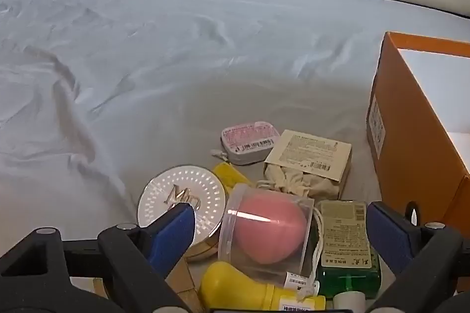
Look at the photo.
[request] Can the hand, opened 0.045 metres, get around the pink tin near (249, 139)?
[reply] No.
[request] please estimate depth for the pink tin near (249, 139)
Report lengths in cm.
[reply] 37.1 centimetres.
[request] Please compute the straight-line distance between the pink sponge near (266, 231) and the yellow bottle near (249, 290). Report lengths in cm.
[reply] 4.4 centimetres.
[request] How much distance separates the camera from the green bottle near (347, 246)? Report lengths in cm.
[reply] 25.4 centimetres.
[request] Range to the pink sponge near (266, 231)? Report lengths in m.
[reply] 0.244 metres.
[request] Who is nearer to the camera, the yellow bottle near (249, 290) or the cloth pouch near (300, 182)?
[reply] The yellow bottle.
